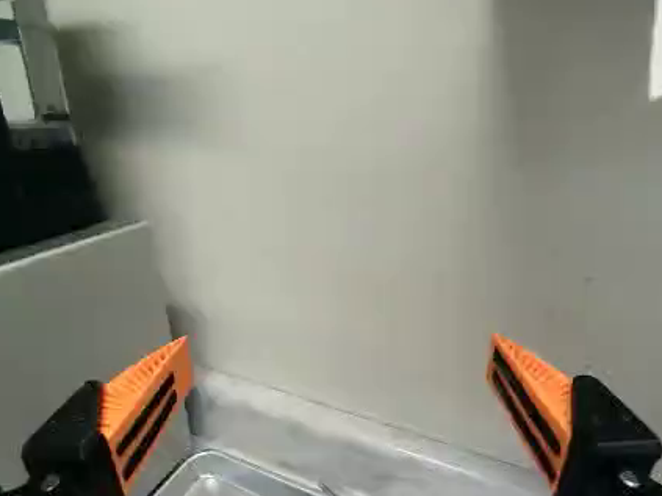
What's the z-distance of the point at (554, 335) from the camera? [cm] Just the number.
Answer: 30.7
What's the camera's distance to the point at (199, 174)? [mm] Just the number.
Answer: 404
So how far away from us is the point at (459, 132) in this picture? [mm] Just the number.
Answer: 290
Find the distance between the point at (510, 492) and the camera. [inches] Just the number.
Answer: 13.6
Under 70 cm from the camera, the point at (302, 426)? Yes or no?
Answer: Yes.
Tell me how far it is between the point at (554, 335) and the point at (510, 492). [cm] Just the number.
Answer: 16.4
